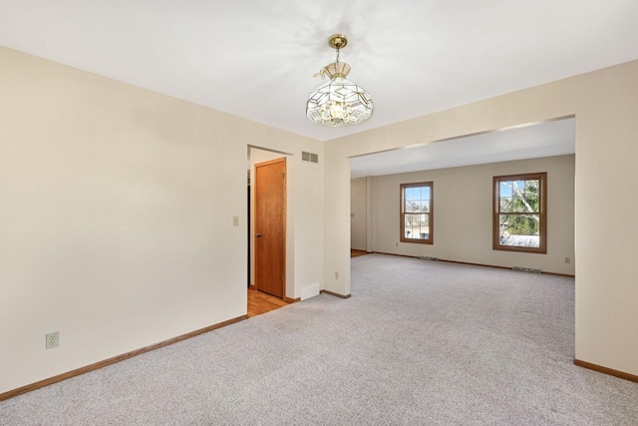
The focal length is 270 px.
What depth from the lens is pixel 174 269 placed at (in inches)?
107

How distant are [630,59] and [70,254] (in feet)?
15.2

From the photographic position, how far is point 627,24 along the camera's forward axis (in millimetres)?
1680

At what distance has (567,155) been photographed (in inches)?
212

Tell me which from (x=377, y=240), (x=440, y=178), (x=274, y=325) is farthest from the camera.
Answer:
(x=377, y=240)

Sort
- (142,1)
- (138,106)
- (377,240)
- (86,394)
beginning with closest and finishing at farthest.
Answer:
(142,1), (86,394), (138,106), (377,240)

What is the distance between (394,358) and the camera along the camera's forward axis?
2.41 m

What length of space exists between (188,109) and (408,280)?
4.54 meters

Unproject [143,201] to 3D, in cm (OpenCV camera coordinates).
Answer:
(-165, -11, 251)

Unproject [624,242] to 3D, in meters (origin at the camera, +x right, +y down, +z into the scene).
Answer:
(2.40, 0.24, 2.10)

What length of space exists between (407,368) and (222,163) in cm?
277

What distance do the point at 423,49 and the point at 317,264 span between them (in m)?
3.16

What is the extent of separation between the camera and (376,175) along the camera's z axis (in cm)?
839

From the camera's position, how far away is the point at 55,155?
2078 mm

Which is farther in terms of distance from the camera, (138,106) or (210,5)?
(138,106)

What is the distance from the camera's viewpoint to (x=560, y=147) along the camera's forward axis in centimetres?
480

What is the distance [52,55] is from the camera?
2.01 meters

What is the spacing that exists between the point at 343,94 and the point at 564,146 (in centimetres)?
517

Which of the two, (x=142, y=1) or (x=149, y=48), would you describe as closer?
(x=142, y=1)

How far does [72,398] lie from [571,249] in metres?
7.63

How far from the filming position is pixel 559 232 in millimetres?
5504

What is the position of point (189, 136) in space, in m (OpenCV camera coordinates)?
(-1.36, -0.81, 2.82)

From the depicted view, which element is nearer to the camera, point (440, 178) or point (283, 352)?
point (283, 352)
